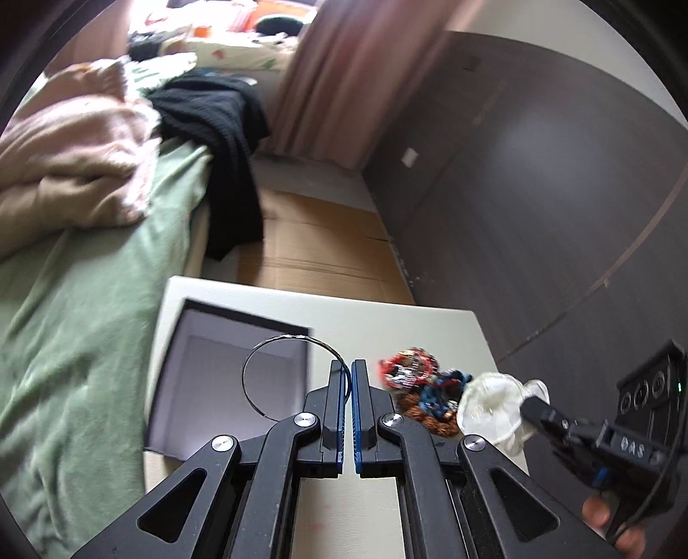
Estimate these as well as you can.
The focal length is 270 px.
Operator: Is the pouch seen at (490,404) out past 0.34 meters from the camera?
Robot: Nope.
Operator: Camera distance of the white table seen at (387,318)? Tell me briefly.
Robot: Looking through the camera, the white table seen at (387,318) is about 32.7 centimeters away.
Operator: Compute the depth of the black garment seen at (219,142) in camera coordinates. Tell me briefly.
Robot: From the lens, the black garment seen at (219,142) is about 44.8 centimeters away.
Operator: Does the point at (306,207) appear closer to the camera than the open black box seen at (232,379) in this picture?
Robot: Nope.
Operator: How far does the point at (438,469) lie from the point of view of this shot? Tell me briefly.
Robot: The point at (438,469) lies at roughly 5.5 centimeters from the camera.
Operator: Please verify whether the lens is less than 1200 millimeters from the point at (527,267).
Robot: Yep.
